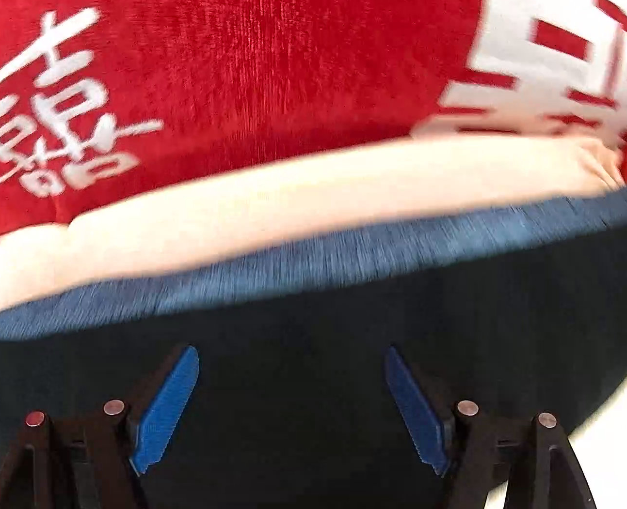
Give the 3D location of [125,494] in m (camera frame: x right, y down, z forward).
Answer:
(-0.037, 0.048, 0.036)

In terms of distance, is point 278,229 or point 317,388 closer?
point 317,388

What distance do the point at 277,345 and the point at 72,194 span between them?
0.178 metres

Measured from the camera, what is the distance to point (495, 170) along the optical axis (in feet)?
0.578

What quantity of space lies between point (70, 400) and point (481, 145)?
1.050ft

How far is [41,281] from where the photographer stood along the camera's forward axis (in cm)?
16.3

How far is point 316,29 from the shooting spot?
0.335 feet

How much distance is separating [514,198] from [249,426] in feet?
0.702

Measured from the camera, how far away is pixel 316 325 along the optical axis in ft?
0.439

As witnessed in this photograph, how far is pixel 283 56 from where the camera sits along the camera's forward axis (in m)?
0.113

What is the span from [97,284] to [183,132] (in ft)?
0.353

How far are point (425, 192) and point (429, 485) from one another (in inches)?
6.36

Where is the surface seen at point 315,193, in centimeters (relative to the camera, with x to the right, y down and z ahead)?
(0.1, -3.5, 17.0)

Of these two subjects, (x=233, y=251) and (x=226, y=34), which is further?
(x=233, y=251)

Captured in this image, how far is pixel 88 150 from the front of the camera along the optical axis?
5.15 inches

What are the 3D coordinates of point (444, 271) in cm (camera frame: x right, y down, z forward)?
(6.7, 0.8, 14.2)

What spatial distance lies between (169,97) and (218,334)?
11.9 cm

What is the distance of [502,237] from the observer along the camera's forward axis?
0.150 m

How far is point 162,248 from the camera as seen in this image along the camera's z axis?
0.163 metres

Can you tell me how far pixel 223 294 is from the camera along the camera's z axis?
5.62 inches

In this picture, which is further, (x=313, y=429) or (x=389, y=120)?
(x=389, y=120)
